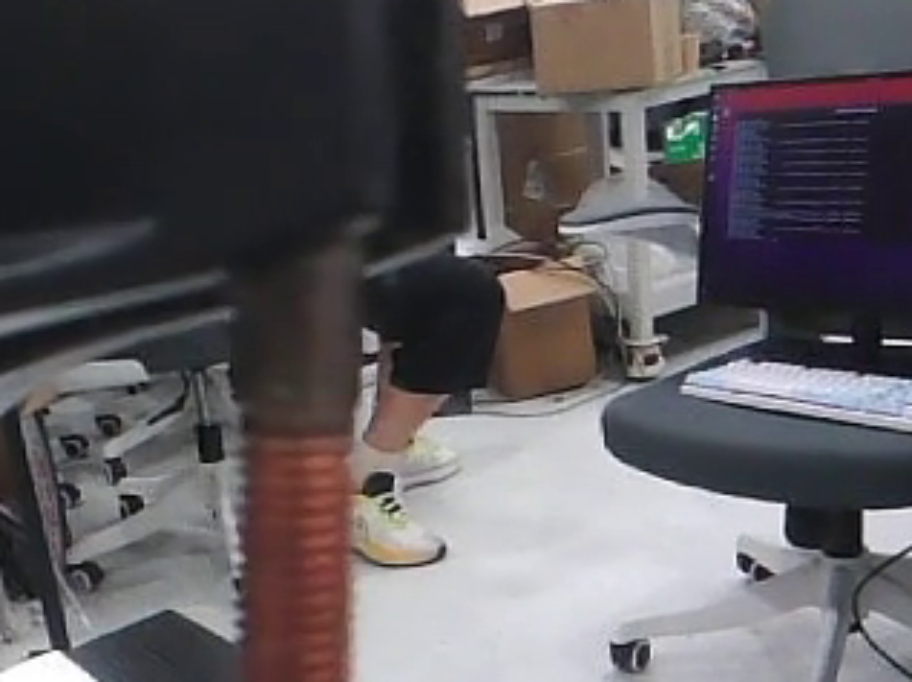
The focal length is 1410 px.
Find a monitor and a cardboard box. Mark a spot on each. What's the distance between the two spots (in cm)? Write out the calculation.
Monitor: pixel (864, 191), depth ≈ 189.0 cm
Cardboard box: pixel (499, 33), depth ≈ 353.2 cm
Difference in the image plane ≈ 84.4 cm
Depth difference = 353.2 − 189.0 = 164.2 cm
Total distance = √(difference in the image plane² + depth difference²) = √(84.4² + 164.2²) = 184.6 cm
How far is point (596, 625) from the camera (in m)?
2.275
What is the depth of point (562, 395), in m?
3.325
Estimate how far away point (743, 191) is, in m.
2.020
